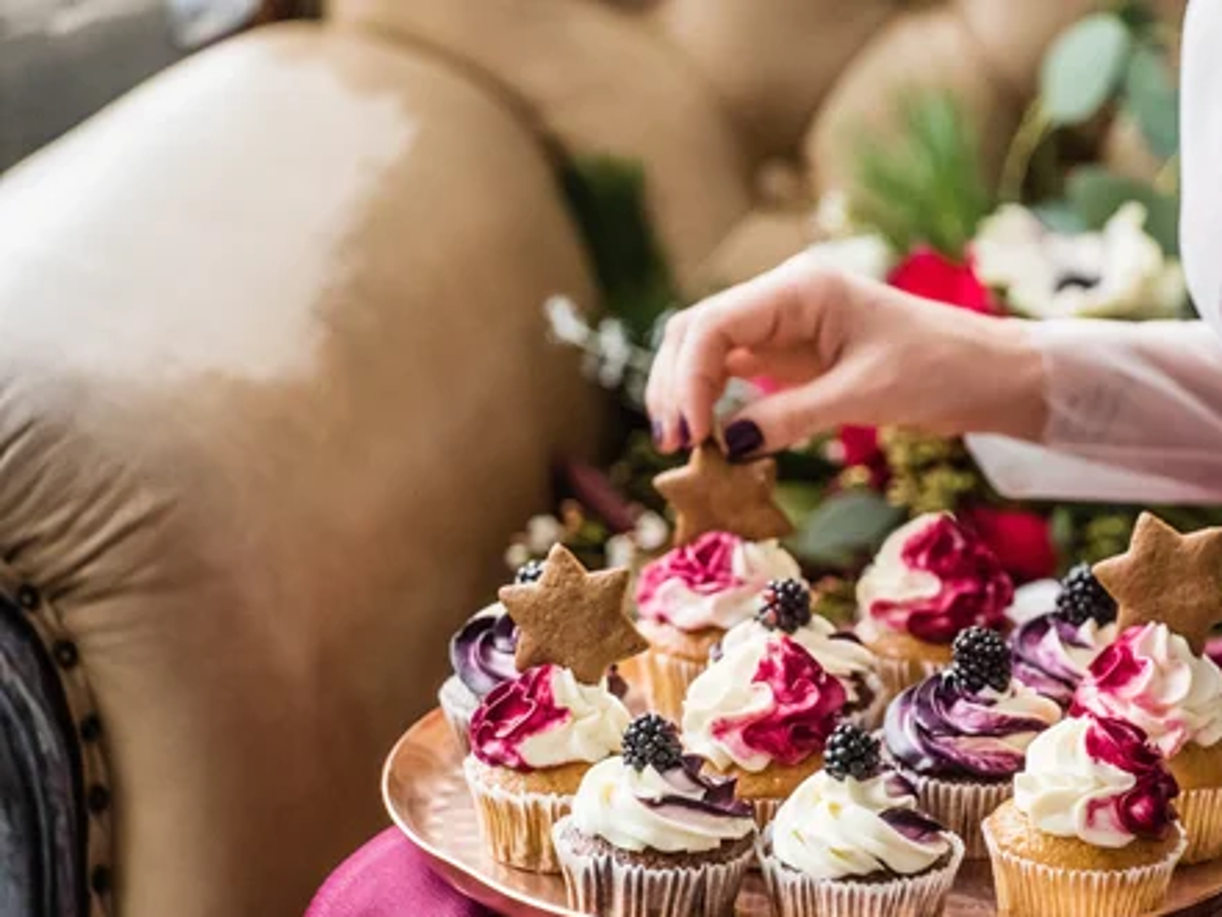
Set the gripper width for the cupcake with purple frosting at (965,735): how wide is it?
Approximately 73mm.
